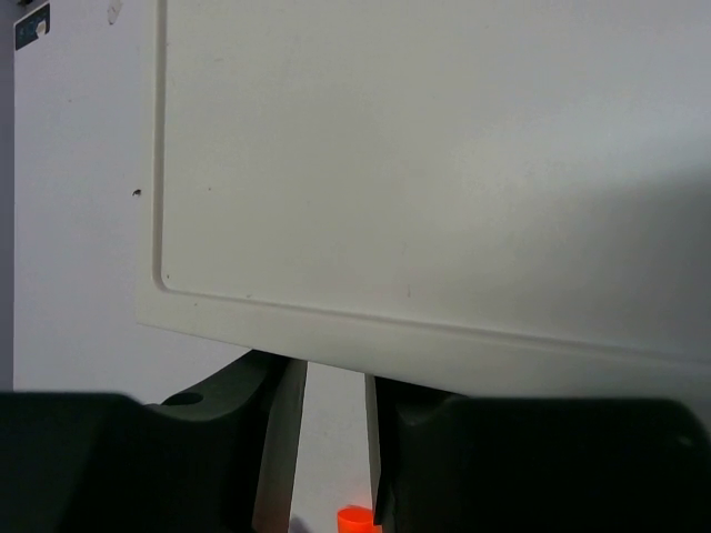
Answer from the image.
Comparing pixel (543, 217) and pixel (229, 341), the smaller distance from the camera belongs to pixel (543, 217).
Pixel (497, 218) is at a depth of 2.6 inches.
Pixel (303, 134) appears at a camera distance of 3.4 inches.
Relative to the camera, pixel (293, 325) sits at a depth of 3.5 inches.
The estimated depth of pixel (531, 258) from the camera is 2.5 inches.
The camera's distance to pixel (512, 78) comes out to 2.5 inches.
Pixel (497, 218) and pixel (229, 341) are 2.5 inches apart.
